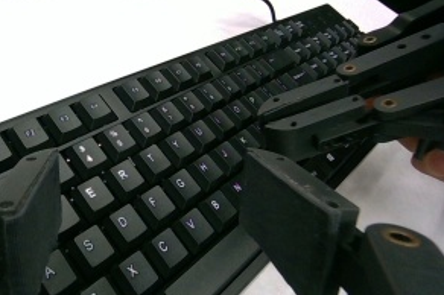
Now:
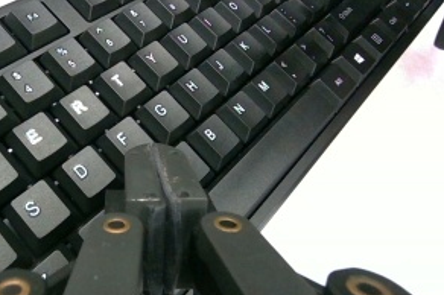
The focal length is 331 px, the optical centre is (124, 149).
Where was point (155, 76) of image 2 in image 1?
[177, 158]
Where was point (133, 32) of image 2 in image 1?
[163, 123]
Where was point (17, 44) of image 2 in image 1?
[82, 125]
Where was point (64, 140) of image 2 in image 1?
[112, 198]
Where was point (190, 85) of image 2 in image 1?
[203, 166]
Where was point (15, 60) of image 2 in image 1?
[80, 135]
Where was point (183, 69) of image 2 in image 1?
[197, 153]
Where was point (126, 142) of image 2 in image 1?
[156, 204]
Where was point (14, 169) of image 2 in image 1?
[77, 215]
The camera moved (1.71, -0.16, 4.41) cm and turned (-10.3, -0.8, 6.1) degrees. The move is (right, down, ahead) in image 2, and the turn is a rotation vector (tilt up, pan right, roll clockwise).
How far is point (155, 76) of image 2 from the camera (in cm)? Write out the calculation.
Same point in image 1: (177, 158)
Lens distortion: small
Without the rotation = (177, 158) rotated by (10.3, 0.8, -6.1) degrees = (180, 92)
Shift in x = 180 - 155 = 25 px
Pixels from centre = 180 - 124 = 56 px
Depth = (focal length * move right - pixels from centre * move ahead) / shift = (331 * 1.71 - 56 * 4.41) / 25 = (566.01 - 246.96) / 25 = 319.05 / 25 = 12.8 cm
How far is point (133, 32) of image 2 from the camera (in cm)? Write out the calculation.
Same point in image 1: (163, 123)
Lens distortion: small
Without the rotation = (163, 123) rotated by (10.3, 0.8, -6.1) degrees = (163, 57)
Shift in x = 163 - 133 = 30 px
Pixels from centre = 163 - 124 = 39 px
Depth = (focal length * move right - pixels from centre * move ahead) / shift = (331 * 1.71 - 39 * 4.41) / 30 = (566.01 - 171.99) / 30 = 394.02 / 30 = 13.1 cm
